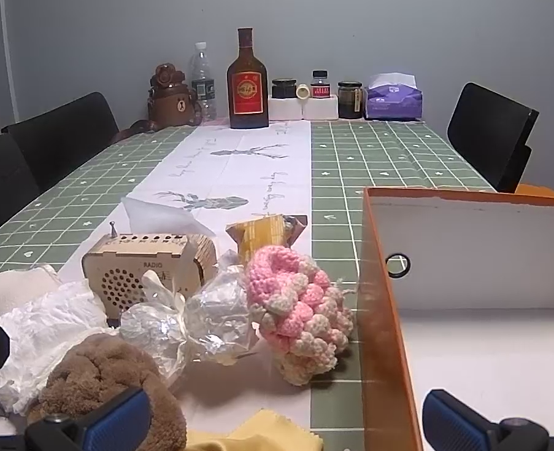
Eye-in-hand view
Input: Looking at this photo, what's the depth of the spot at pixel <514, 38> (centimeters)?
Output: 113.5 centimeters
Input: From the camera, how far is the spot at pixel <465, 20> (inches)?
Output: 44.5 inches
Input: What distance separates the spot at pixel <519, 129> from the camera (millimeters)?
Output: 721 millimeters
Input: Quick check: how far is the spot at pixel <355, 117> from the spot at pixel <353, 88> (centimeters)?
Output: 8.1 centimeters
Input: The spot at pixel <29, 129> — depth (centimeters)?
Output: 82.5 centimeters
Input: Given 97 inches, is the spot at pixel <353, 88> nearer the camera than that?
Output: yes
